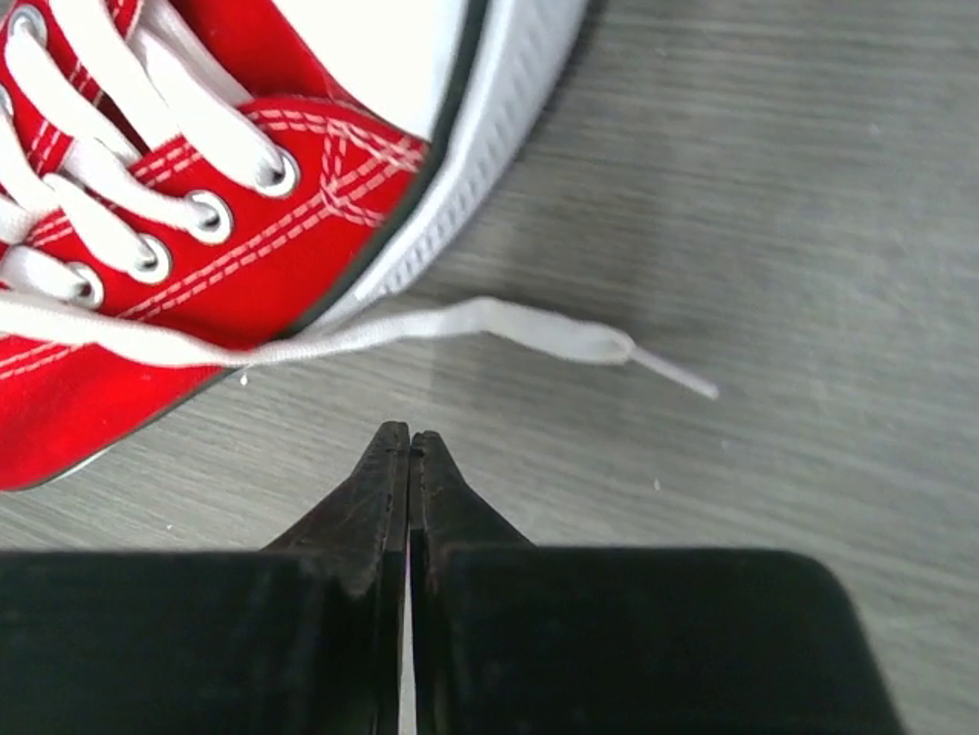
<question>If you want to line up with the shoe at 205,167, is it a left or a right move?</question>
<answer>Going by the photo, left.</answer>
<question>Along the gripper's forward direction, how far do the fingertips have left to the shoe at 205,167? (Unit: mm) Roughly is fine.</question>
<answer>20 mm.</answer>
